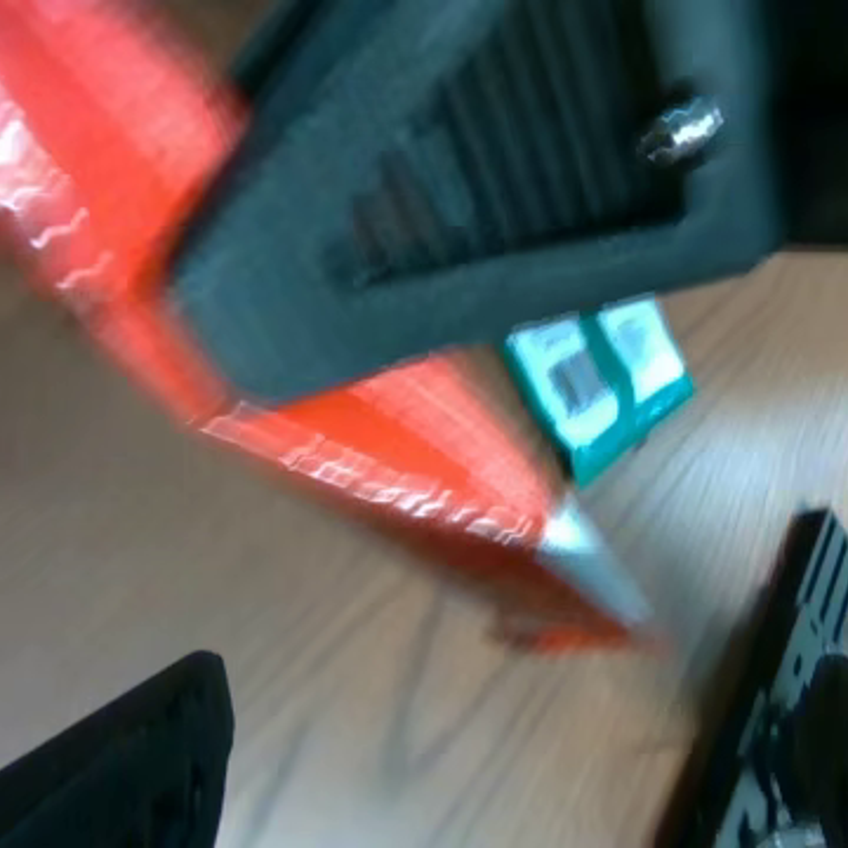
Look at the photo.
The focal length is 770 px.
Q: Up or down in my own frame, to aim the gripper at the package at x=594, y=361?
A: Go down.
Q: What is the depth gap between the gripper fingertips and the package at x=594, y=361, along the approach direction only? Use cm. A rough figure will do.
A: About 36 centimeters, forward only.
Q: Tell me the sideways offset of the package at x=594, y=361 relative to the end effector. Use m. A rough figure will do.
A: Roughly 0.05 meters right.
